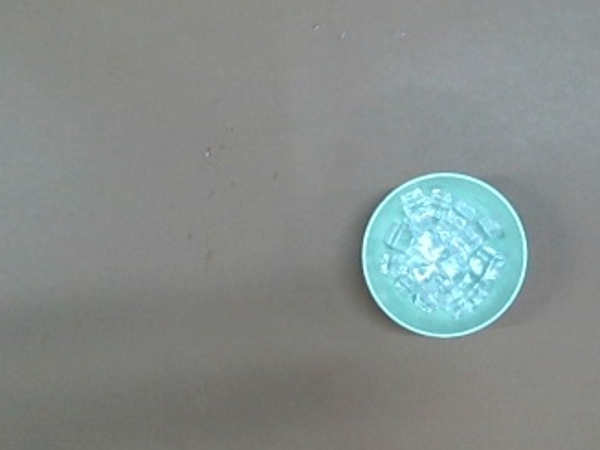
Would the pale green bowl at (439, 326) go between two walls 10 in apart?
yes
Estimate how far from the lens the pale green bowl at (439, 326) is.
60.3 cm
